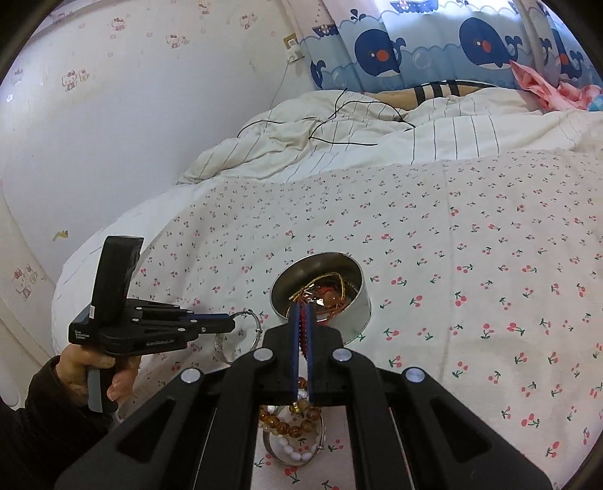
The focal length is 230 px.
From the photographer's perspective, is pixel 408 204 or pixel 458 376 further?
pixel 408 204

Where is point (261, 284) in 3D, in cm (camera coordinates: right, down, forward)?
(-6.0, 4.6, 32.8)

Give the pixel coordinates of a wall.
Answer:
(114, 132)

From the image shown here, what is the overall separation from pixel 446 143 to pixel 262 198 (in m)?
0.507

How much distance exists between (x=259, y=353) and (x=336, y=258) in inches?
7.48

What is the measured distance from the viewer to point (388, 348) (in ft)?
0.610

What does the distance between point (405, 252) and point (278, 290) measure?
0.161m

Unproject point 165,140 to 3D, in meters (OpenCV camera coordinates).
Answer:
(-0.528, -0.432, 0.702)

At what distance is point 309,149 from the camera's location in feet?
2.519

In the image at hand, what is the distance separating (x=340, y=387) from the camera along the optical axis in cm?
6.7

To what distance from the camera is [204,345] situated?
285mm

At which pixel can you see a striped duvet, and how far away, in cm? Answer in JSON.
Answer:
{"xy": [377, 127], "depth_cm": 65.2}

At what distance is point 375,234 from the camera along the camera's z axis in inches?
12.76

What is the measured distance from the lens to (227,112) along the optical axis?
2.893 feet

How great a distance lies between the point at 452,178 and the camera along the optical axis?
0.317 metres

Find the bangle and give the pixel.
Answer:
(259, 329)

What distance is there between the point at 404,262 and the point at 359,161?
0.362 metres

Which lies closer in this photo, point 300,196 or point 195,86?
point 300,196

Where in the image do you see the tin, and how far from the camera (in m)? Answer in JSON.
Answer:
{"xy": [360, 320], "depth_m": 0.208}

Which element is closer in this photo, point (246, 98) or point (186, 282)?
point (186, 282)

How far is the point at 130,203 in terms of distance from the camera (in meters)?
0.632
